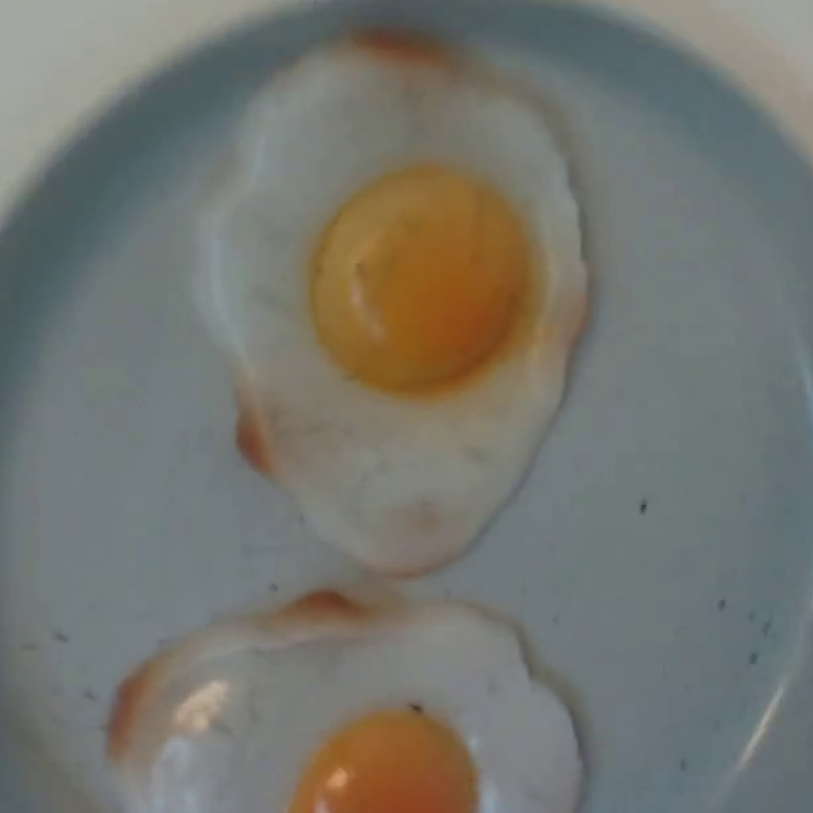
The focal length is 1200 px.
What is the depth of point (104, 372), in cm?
22.8
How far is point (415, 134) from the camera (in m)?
0.232
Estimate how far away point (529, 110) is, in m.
0.244
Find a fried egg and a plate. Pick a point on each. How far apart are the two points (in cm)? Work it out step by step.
Fried egg: pixel (392, 246), depth ≈ 23.3 cm
Plate: pixel (90, 532), depth ≈ 23.2 cm
Offset in the image plane ≈ 8.0 cm
Depth offset = 23.3 - 23.2 = 0.1 cm
Total distance = √(offset in the image plane² + depth offset²) = √(8.0² + 0.1²) = 8.0 cm
